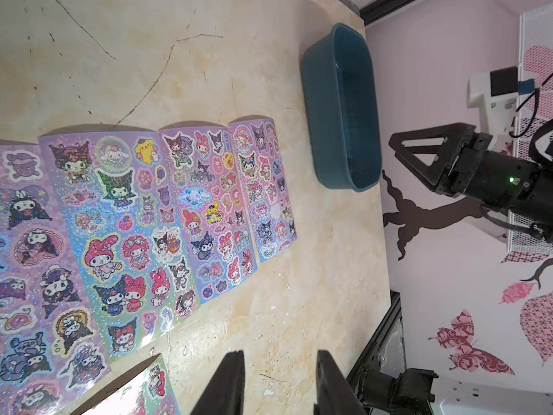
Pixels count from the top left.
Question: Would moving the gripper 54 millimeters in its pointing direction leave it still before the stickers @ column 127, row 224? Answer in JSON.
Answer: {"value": true}

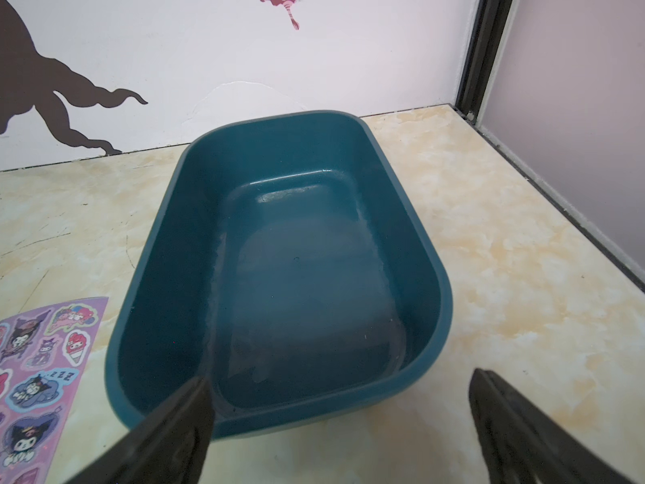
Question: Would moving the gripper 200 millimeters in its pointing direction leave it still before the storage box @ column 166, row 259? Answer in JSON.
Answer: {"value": false}

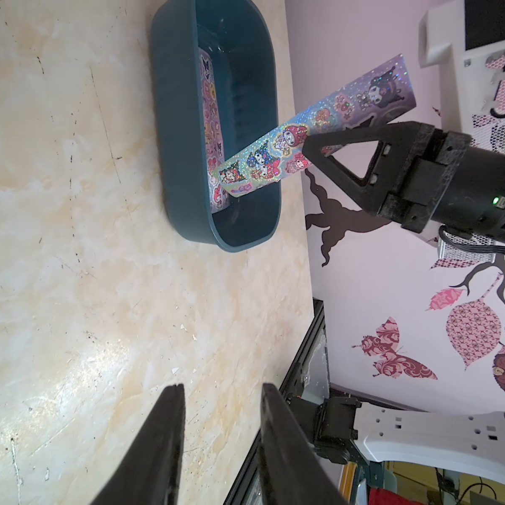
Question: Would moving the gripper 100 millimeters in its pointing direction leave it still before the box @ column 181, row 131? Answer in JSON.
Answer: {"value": true}

